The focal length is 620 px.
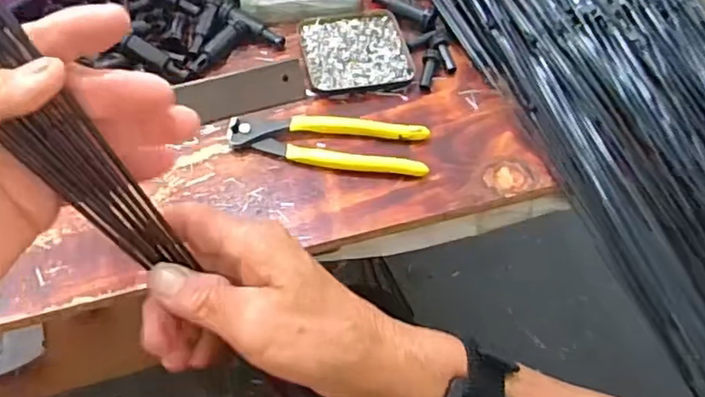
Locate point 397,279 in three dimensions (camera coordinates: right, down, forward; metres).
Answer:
(0.092, 0.165, 1.271)

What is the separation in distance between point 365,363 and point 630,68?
39.8 centimetres

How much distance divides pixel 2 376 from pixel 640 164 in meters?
1.120

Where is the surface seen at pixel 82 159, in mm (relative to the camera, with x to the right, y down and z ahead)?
(-118, -17, 271)

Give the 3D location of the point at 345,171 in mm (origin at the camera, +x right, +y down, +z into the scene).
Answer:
(-6, -23, 520)

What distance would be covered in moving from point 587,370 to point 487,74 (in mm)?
818

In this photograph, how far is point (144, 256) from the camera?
0.294 meters

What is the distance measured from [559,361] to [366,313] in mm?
1042

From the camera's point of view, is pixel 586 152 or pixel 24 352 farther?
pixel 24 352

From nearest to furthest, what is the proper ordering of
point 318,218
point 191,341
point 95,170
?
point 95,170
point 191,341
point 318,218

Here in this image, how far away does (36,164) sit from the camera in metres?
0.263

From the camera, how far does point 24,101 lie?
0.229 metres

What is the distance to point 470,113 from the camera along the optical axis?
0.553 meters

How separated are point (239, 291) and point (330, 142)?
0.895 feet

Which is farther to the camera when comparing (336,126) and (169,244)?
(336,126)

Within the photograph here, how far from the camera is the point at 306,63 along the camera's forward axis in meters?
0.570

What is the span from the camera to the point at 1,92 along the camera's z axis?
223 mm

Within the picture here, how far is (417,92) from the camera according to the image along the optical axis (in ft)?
1.859

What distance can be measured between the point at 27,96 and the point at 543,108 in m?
0.430

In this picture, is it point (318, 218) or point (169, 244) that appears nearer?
point (169, 244)

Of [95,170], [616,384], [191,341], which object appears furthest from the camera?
[616,384]

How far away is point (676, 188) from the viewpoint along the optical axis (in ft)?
1.609

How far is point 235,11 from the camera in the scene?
0.587 meters
